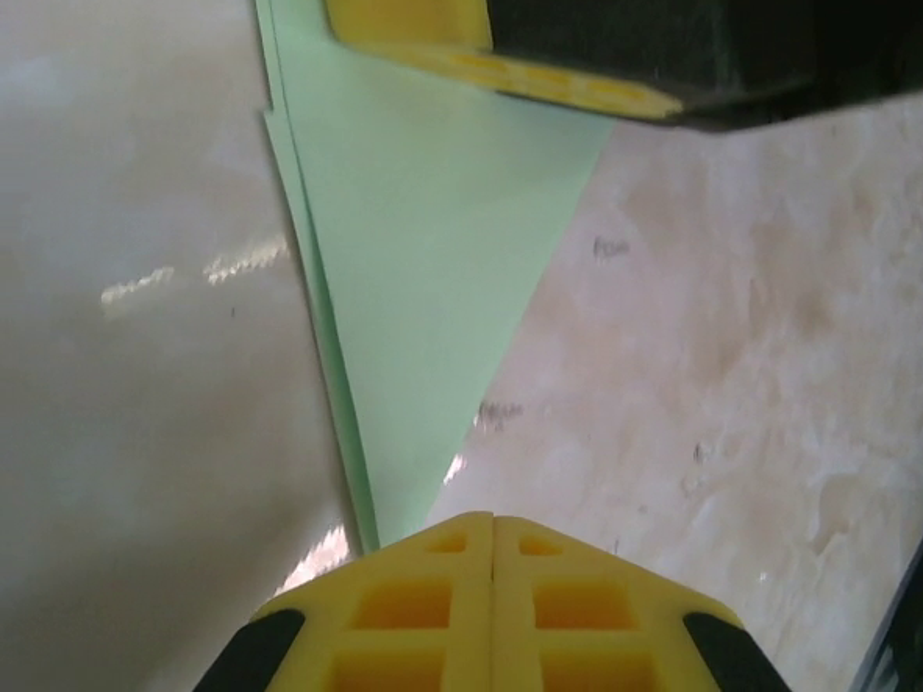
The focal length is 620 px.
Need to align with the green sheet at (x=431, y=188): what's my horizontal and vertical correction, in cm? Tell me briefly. Roughly 1.3 cm to the left and 4.2 cm up.
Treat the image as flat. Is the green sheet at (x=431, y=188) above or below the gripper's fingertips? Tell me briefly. The green sheet at (x=431, y=188) appears above the gripper's fingertips in the image.
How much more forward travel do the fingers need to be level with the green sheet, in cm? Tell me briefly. 5.4 cm along the approach axis.
